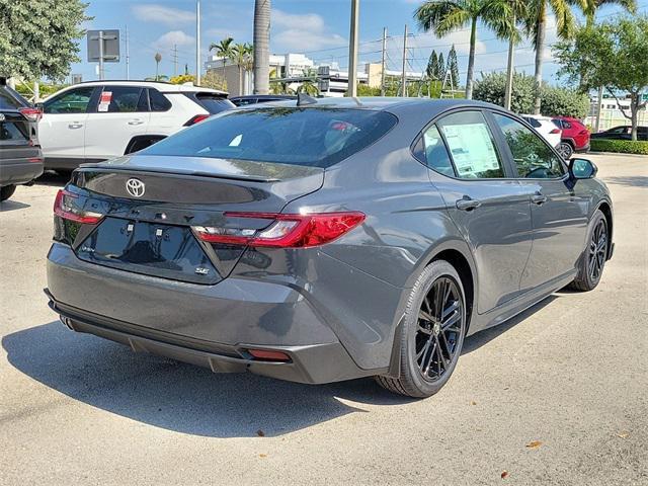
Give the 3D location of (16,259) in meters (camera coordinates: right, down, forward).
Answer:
(-2.95, 0.16, 6.79)

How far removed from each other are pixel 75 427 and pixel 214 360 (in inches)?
32.7

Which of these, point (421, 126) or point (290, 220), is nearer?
point (290, 220)

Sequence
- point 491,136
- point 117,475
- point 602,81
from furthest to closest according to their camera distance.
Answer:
1. point 602,81
2. point 491,136
3. point 117,475

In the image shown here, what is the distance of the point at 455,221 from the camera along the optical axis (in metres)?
3.82

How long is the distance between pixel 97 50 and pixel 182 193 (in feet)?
50.3

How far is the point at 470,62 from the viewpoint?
116 ft

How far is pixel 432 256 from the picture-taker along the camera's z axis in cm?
362

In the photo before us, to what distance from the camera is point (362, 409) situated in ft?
12.1

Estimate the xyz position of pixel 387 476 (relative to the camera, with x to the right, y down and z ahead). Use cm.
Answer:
(27, 99, 300)

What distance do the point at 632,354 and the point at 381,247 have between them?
2.29 meters

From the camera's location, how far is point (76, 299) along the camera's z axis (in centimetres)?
355

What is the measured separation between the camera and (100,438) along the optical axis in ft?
10.7

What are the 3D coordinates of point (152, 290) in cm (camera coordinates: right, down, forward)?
(-78, 21, 322)

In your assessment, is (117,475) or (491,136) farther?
(491,136)

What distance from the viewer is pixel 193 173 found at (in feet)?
10.7

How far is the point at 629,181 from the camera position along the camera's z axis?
18156 millimetres

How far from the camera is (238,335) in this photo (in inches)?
120

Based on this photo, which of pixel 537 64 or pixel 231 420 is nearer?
pixel 231 420

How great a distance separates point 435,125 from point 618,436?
1921 mm

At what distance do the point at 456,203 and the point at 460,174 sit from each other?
32 cm

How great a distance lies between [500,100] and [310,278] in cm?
4952

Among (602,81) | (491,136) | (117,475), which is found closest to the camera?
(117,475)
